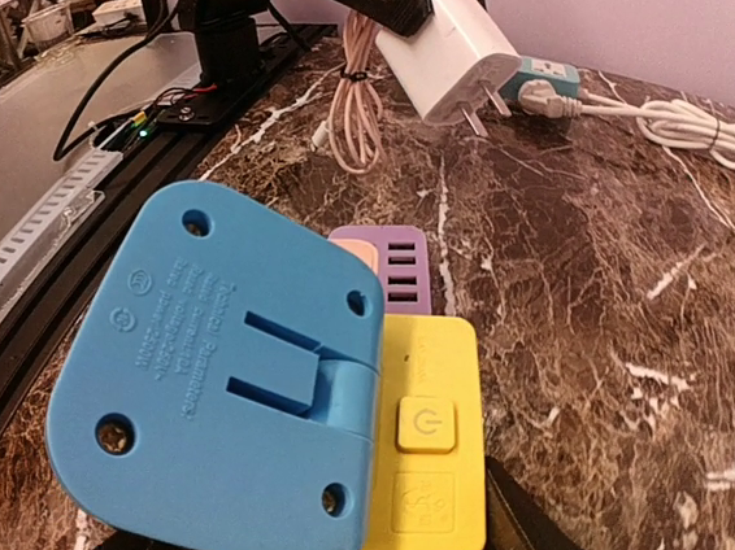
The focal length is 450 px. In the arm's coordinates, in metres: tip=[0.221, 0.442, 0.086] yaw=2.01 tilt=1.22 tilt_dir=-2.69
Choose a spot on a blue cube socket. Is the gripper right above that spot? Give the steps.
Blue cube socket: pixel (212, 418)
Going straight down, the gripper lands at: (341, 482)
Gap right in the image ≈ -0.018 m
Gap up in the image ≈ -0.003 m
Image right, in the arm's axes = (cos(yaw), sin(yaw)) = (cos(2.01), sin(2.01)) = (-0.425, 0.905)
Image up, in the arm's axes = (-sin(yaw), cos(yaw)) = (-0.905, -0.425)
Move = gap right · image right + gap up · image up = -0.018 · (-0.425, 0.905) + (-0.003) · (-0.905, -0.425) = (0.010, -0.015) m
Goal = tip + move = (0.221, 0.442) + (0.010, -0.015) = (0.231, 0.427) m
Length of the move = √(0.010² + (-0.015)²) = 0.018 m
Lined up (within 0.02 m)? 0.018 < 0.02, so yes
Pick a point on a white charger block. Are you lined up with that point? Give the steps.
White charger block: pixel (460, 60)
Going straight down, the gripper lands at: (341, 482)
Gap right in the image ≈ 0.041 m
Gap up in the image ≈ 0.110 m
Image right, in the arm's axes = (cos(yaw), sin(yaw)) = (cos(2.01), sin(2.01)) = (-0.425, 0.905)
Image up, in the arm's axes = (-sin(yaw), cos(yaw)) = (-0.905, -0.425)
Move = gap right · image right + gap up · image up = 0.041 · (-0.425, 0.905) + 0.110 · (-0.905, -0.425) = (-0.117, -0.010) m
Goal = tip + move = (0.221, 0.442) + (-0.117, -0.010) = (0.104, 0.432) m
Length of the move = √((-0.117)² + (-0.010)²) = 0.117 m
Lined up (within 0.02 m)? 0.117 ≥ 0.02, so no
